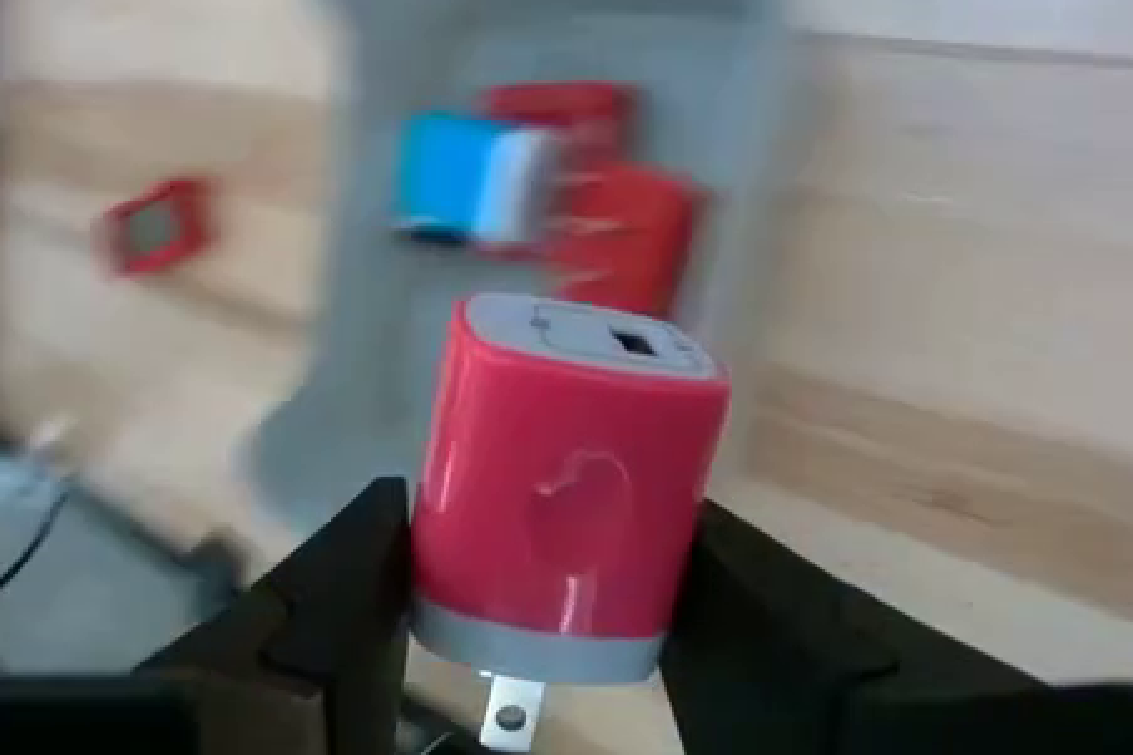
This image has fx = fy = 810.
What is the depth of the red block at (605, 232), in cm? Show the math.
Physical span ≈ 3.6 cm
Edge pixels: (556, 218), (684, 254)
Span in the image = √((684 − 556)² + (254 − 218)²) = 133 px
Distance from the camera = focal length × physical span / span in the image = 810 × 3.6 / 133 = 21.9 cm
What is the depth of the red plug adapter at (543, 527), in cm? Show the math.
Physical span ≈ 2.8 cm
Edge pixels: (417, 502), (685, 556)
Span in the image = √((685 − 417)² + (556 − 502)²) = 273 px
Distance from the camera = focal length × physical span / span in the image = 810 × 2.8 / 273 = 8.3 cm
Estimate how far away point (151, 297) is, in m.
0.42
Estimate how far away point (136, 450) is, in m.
0.44
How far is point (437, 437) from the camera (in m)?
0.09
